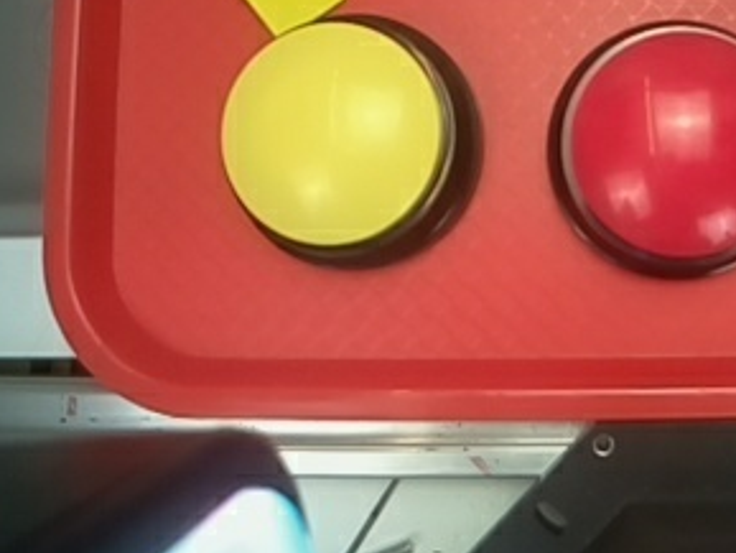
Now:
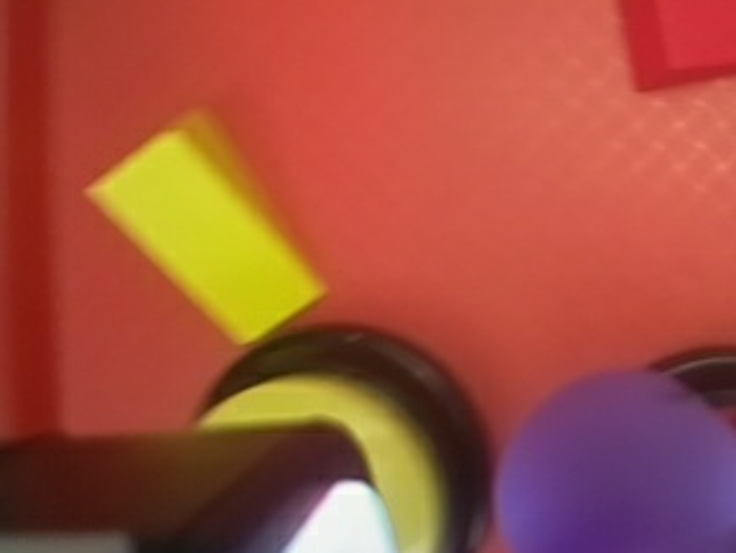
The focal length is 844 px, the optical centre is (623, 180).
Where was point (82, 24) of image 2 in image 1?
out of view
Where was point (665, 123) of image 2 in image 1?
out of view
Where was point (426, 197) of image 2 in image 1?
out of view
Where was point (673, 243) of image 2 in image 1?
out of view
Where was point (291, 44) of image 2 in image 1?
out of view
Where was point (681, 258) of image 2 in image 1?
out of view
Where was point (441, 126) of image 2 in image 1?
out of view
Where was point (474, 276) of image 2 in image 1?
out of view
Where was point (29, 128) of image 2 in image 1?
out of view
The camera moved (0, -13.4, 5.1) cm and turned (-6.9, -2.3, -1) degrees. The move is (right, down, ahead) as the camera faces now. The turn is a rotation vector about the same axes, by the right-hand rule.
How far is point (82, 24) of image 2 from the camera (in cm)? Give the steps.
Match in image 1: out of view, so can't triangulate
Estimated depth ≈ 23.9 cm
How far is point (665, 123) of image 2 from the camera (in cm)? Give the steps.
Match in image 1: out of view, so can't triangulate
Estimated depth ≈ 23.5 cm
